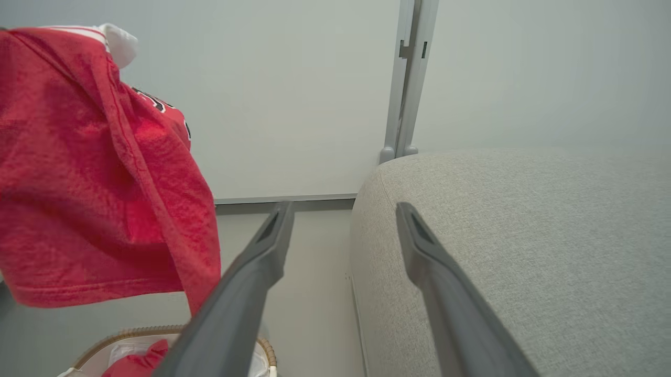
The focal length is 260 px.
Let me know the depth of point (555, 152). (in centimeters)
Roughly 43.3cm from the viewpoint.

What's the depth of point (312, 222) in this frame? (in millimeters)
Maybe 861mm.

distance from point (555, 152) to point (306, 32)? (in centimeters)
About 56.0cm apart.

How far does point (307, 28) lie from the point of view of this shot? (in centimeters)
57.1cm from the camera.

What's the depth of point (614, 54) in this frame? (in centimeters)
I'd say 62.2cm.

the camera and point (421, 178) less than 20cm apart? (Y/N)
N

